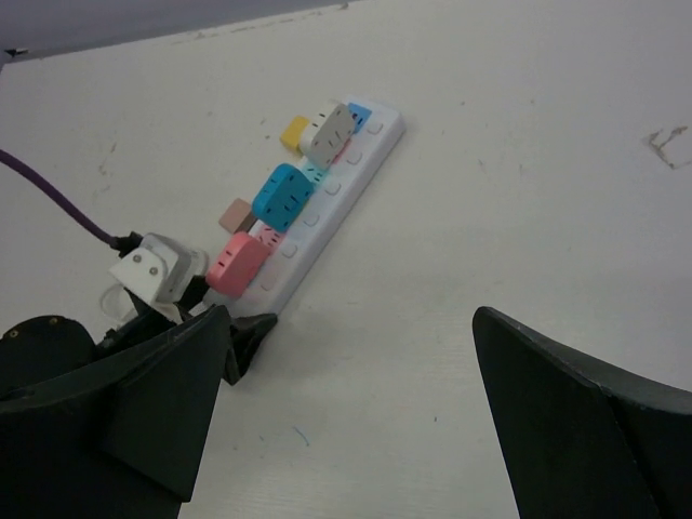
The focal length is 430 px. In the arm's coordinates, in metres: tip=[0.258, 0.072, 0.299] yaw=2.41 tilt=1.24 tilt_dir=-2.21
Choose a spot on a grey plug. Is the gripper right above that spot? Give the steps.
Grey plug: pixel (328, 134)
Spot straight below the gripper: (436, 384)
Offset right in the picture: about -0.087 m
Offset up in the picture: about 0.248 m
Picture right, in the arm's axes = (cos(yaw), sin(yaw)) = (cos(2.41), sin(2.41)) = (-0.744, 0.668)
Picture up, in the arm's axes = (-sin(yaw), cos(yaw)) = (-0.668, -0.744)
Move = offset right * picture right + offset up * picture up = -0.087 * (-0.744, 0.668) + 0.248 * (-0.668, -0.744) = (-0.101, -0.243) m
Target = tip + move = (0.258, 0.072) + (-0.101, -0.243) = (0.157, -0.171) m
Distance to move = sqrt((-0.101)^2 + (-0.243)^2) = 0.263 m
Lined up (within 0.02 m)? 0.263 >= 0.02, so no
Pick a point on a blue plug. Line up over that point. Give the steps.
Blue plug: pixel (283, 193)
Spot straight below the gripper: (436, 384)
Offset right in the picture: about -0.132 m
Offset up in the picture: about 0.184 m
Picture right, in the arm's axes = (cos(yaw), sin(yaw)) = (cos(2.41), sin(2.41)) = (-0.744, 0.668)
Picture up, in the arm's axes = (-sin(yaw), cos(yaw)) = (-0.668, -0.744)
Move = offset right * picture right + offset up * picture up = -0.132 * (-0.744, 0.668) + 0.184 * (-0.668, -0.744) = (-0.025, -0.225) m
Target = tip + move = (0.258, 0.072) + (-0.025, -0.225) = (0.233, -0.153) m
Distance to move = sqrt((-0.025)^2 + (-0.225)^2) = 0.226 m
Lined up before moving (within 0.02 m)? 0.226 >= 0.02, so no
